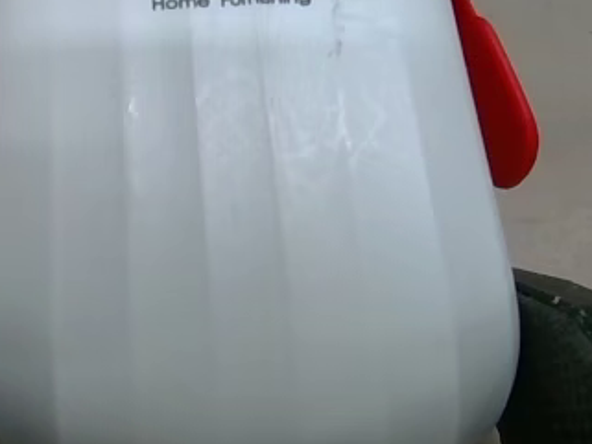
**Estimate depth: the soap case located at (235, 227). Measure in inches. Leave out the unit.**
3

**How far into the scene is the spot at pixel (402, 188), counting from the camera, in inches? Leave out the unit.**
3

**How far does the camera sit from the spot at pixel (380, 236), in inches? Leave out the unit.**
3

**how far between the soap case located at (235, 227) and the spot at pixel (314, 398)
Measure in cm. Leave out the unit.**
2

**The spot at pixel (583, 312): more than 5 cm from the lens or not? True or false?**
True.

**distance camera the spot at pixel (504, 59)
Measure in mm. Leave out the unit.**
103

